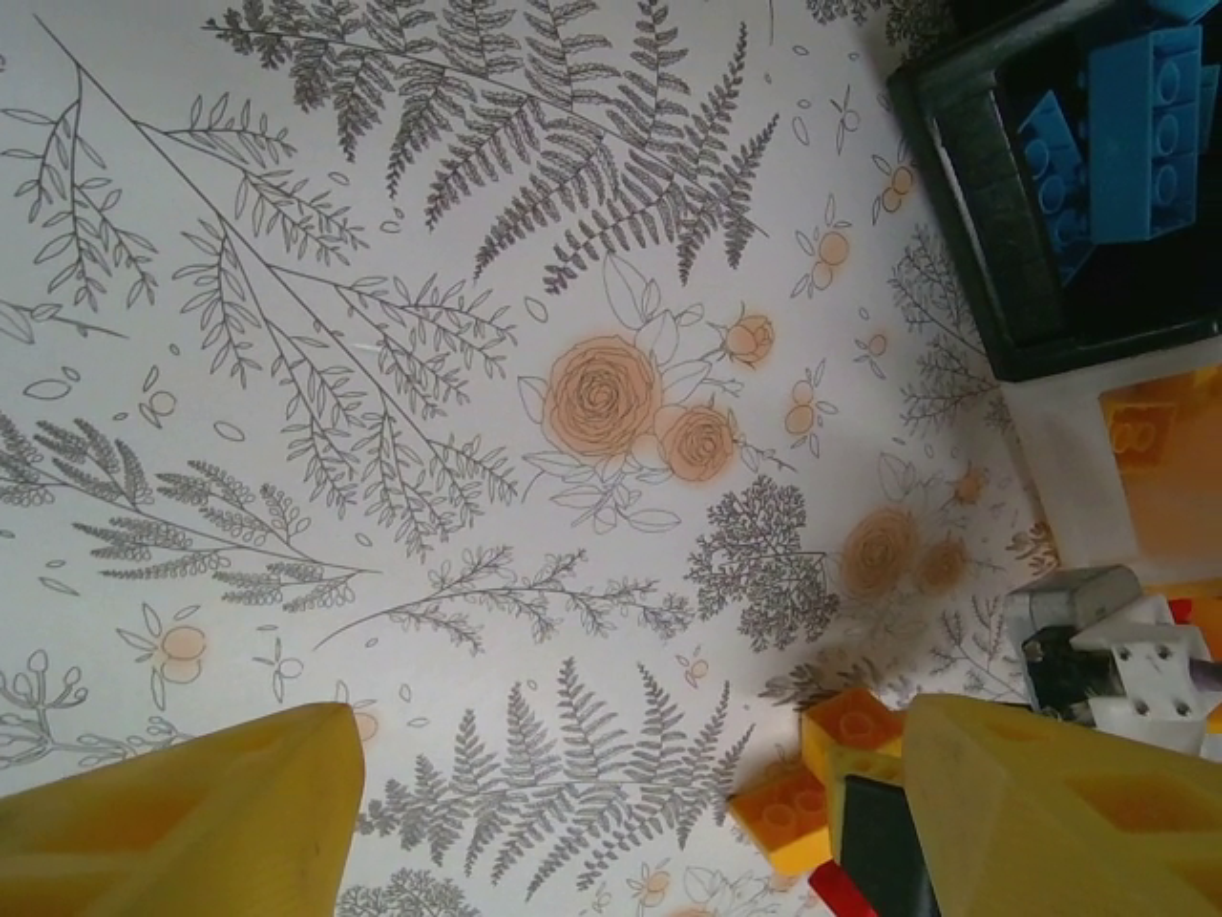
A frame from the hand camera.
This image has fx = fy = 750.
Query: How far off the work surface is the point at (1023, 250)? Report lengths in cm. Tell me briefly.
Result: Its height is 4.1 cm.
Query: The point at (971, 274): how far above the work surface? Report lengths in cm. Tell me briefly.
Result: It's 2.8 cm up.
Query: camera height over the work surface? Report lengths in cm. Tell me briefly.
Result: It's 21.4 cm up.
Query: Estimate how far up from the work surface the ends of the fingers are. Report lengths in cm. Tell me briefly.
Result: I'd estimate 14.2 cm.
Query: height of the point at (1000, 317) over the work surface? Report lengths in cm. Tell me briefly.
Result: It's 3.3 cm up.
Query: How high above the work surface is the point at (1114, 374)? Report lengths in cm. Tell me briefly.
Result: It's 5.5 cm up.
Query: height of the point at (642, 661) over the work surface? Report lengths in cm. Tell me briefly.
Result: It's 0.0 cm up.
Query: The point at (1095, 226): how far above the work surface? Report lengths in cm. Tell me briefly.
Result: Its height is 3.6 cm.
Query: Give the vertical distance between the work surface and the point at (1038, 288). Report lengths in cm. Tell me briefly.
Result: It's 4.1 cm up.
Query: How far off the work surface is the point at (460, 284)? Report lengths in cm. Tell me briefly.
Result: Its height is 0.0 cm.
